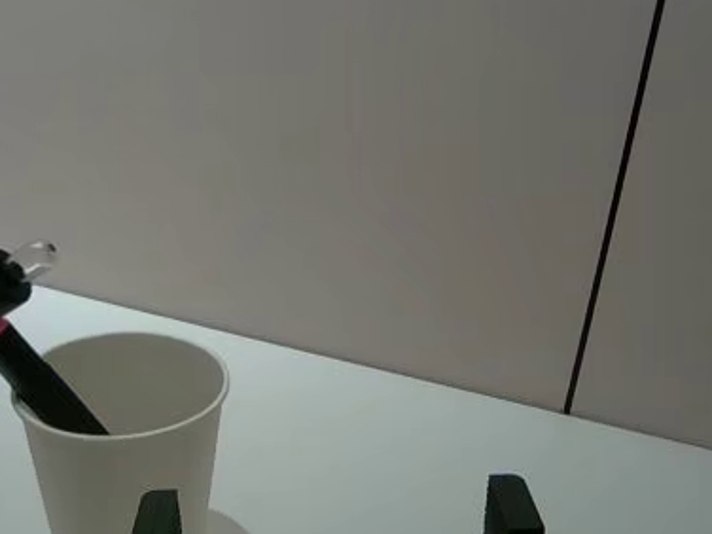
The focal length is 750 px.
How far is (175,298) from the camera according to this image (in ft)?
1.963

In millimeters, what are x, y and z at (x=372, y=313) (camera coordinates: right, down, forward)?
(11, 34, 552)

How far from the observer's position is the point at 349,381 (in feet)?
1.783

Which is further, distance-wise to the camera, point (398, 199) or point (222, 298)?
point (222, 298)

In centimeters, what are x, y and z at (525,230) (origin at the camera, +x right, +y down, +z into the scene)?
(11.0, -2.4, 49.6)

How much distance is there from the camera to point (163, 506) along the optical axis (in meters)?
0.152

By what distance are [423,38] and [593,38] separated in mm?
101

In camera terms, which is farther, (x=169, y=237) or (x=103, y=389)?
(x=169, y=237)

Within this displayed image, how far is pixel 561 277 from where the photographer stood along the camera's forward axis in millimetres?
500

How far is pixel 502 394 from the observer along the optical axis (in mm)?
544

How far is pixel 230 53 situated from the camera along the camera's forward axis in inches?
20.12

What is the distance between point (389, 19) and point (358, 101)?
0.055 meters

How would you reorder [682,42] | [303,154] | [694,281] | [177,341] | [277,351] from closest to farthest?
1. [177,341]
2. [682,42]
3. [694,281]
4. [303,154]
5. [277,351]

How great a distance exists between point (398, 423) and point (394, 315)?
83 mm

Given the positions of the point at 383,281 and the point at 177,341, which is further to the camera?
the point at 383,281

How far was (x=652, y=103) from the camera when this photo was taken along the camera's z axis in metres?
0.446

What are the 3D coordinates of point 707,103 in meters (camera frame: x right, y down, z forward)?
(0.199, -0.093, 0.436)

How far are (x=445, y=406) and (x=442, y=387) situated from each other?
2.5 cm

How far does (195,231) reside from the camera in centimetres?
57.1

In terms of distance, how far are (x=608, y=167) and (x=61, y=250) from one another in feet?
1.408

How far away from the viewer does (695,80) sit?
17.08 inches

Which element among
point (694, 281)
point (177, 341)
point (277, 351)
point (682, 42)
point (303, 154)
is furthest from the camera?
point (277, 351)

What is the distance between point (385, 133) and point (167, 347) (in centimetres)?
22.6
